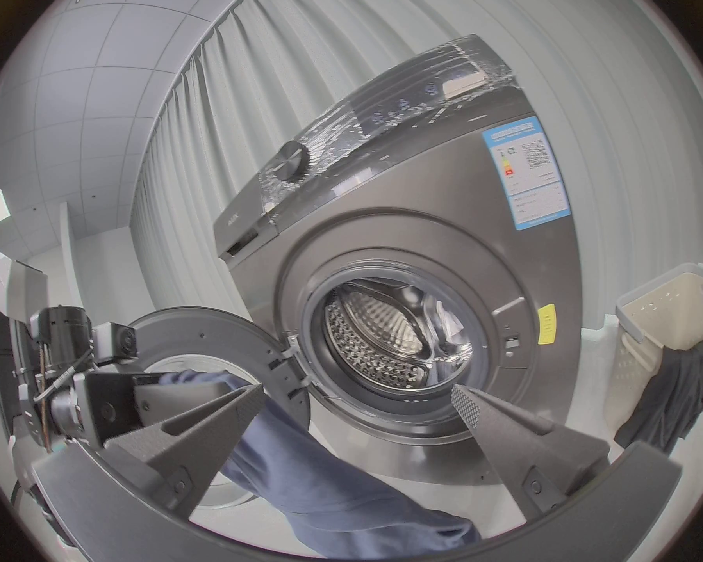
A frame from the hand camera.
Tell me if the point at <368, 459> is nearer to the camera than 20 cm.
no
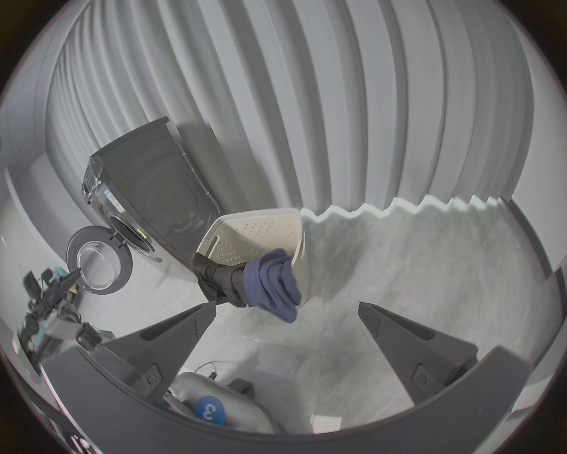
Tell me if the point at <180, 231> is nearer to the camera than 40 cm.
no
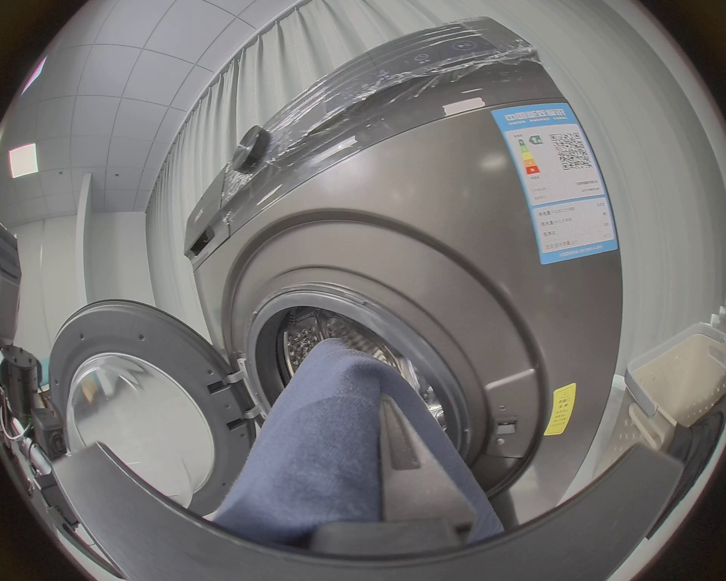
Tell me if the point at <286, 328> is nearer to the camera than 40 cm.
yes
